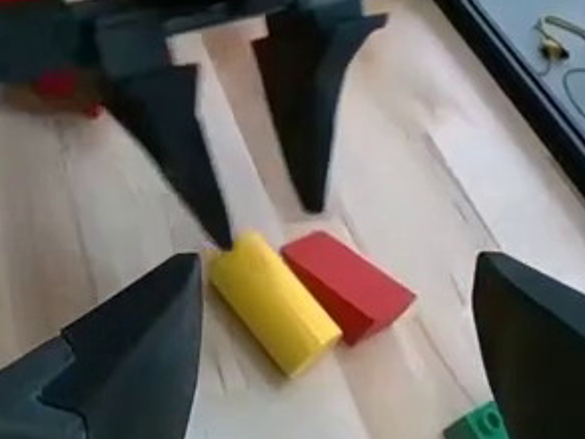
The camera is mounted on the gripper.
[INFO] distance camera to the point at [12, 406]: 6.1 centimeters
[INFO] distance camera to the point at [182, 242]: 30.8 centimeters
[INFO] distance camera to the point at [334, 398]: 28.7 centimeters
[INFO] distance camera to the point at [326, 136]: 24.8 centimeters
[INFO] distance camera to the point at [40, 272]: 27.4 centimeters
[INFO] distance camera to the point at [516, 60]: 49.1 centimeters
